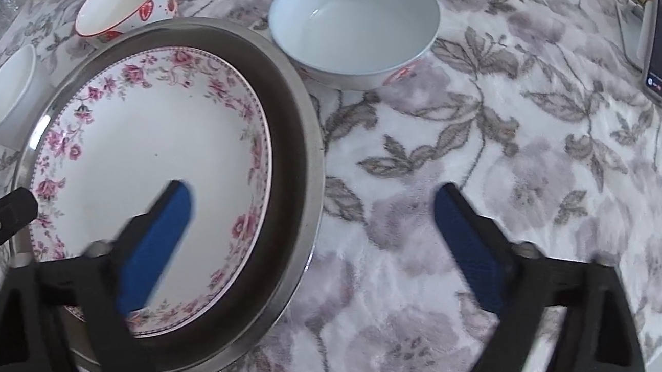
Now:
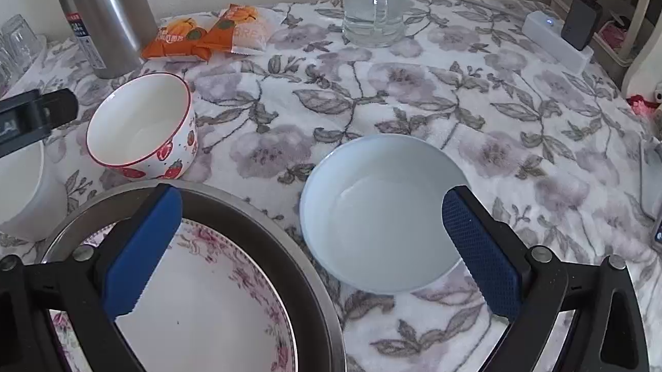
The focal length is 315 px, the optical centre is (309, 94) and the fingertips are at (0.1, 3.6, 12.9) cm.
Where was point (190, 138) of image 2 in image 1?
[170, 2]
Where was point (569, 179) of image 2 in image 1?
[541, 15]
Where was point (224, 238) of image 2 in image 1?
[198, 50]
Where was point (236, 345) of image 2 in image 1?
[214, 167]
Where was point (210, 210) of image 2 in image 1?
[186, 34]
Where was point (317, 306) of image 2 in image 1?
[290, 92]
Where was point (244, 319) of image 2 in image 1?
[220, 133]
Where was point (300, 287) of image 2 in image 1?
[272, 75]
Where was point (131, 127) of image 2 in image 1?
[113, 4]
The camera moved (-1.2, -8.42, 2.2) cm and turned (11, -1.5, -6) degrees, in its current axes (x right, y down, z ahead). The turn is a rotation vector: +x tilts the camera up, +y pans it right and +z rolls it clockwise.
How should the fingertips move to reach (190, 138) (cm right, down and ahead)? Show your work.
In image 1: (170, 2)
Lens distortion: too large to triangulate
Estimated depth: about 26.1 cm
Right of the camera: about -10.4 cm
Down from the camera: about 3.9 cm
From the fingertips = (right, down, depth) - fingertips = (-10.4, 3.9, 26.1) - (0.1, 3.6, 12.9) = (-10.5, 0.3, 13.2) cm
Between the fingers? no
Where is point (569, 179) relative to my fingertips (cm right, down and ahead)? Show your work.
In image 1: (541, 15)
Lens distortion: too large to triangulate
Estimated depth: about 21.5 cm
Right of the camera: about 24.8 cm
Down from the camera: about 8.1 cm
From the fingertips = (right, down, depth) - fingertips = (24.8, 8.1, 21.5) - (0.1, 3.6, 12.9) = (24.7, 4.5, 8.6) cm
Between the fingers? no
